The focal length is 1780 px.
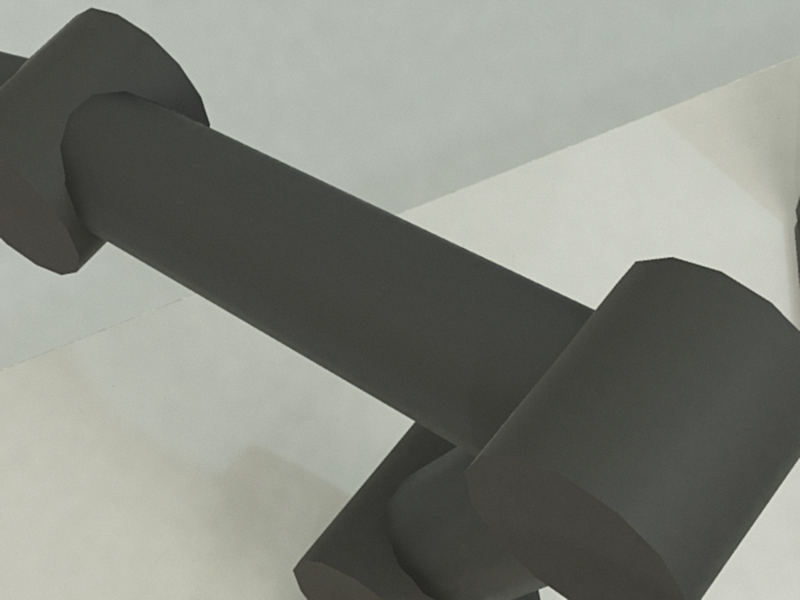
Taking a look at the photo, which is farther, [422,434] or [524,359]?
[422,434]

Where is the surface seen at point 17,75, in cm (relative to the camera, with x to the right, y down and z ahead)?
(-17.6, -10.4, 82.2)

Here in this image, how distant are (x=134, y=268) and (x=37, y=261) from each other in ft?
3.251

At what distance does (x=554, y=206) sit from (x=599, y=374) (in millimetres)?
460

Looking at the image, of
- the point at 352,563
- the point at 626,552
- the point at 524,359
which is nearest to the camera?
the point at 626,552

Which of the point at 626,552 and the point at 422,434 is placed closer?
the point at 626,552

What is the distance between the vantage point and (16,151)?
791 mm

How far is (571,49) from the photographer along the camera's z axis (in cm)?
200.5

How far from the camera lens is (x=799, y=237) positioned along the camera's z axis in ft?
3.314

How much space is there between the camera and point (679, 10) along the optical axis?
6.690 feet

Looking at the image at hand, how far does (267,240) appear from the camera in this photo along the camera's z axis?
2.295 ft

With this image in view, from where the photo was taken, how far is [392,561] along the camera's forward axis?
0.755m

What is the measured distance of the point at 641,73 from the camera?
1991 mm

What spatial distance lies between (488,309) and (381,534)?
17.1cm

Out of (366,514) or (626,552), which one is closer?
(626,552)

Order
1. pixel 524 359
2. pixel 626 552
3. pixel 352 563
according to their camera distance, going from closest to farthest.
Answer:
pixel 626 552 → pixel 524 359 → pixel 352 563

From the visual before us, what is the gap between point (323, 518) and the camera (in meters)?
0.924

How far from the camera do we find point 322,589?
0.789 meters

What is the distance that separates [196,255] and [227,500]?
0.234 meters

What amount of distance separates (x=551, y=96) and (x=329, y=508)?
1114 millimetres

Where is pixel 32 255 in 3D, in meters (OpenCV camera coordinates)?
(-0.176, -0.021, 0.854)

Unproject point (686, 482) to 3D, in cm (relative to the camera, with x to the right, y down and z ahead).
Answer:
(9.0, 5.7, 55.7)

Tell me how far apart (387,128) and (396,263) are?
50.91 inches
